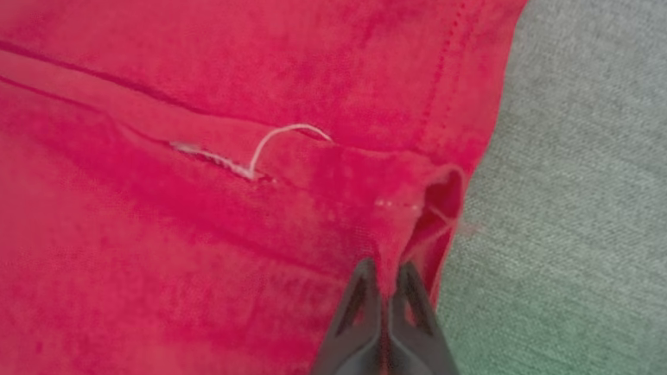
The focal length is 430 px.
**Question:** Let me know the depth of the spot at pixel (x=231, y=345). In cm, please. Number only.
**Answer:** 10.4

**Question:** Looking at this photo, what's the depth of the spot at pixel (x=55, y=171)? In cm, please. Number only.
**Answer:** 12.0

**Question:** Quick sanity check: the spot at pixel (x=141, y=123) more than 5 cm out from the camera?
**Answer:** yes

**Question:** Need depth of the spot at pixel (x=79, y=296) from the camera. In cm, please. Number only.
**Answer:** 11.3

